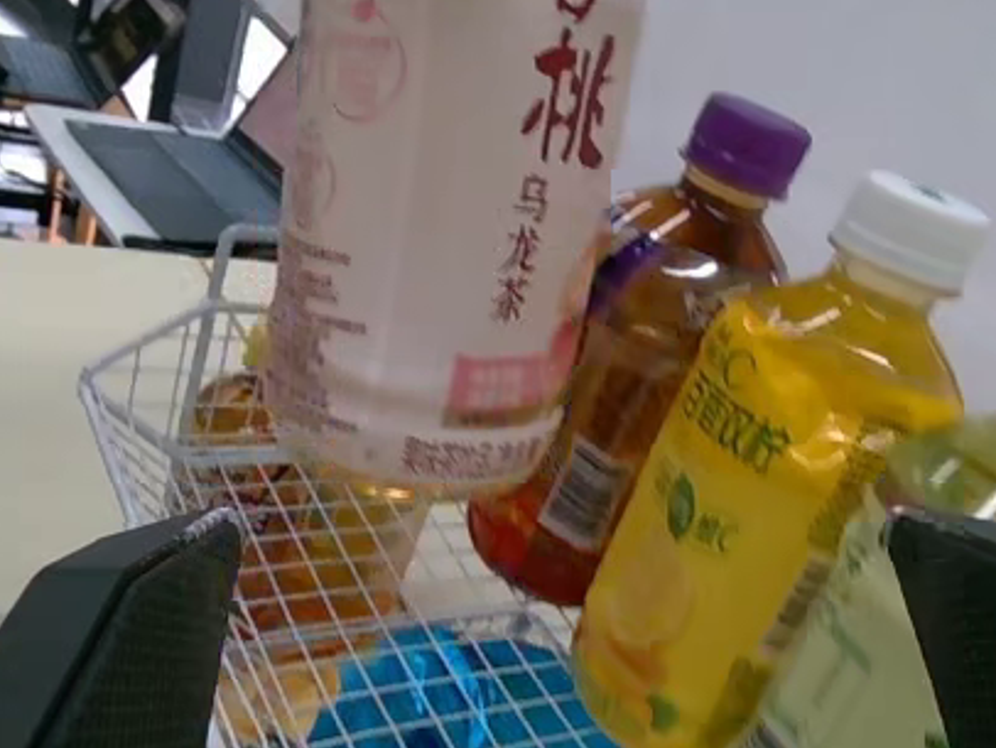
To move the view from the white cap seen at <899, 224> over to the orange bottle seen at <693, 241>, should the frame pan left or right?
left

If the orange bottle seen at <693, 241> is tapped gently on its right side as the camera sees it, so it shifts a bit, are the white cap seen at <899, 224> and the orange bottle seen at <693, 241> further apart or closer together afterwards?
further apart

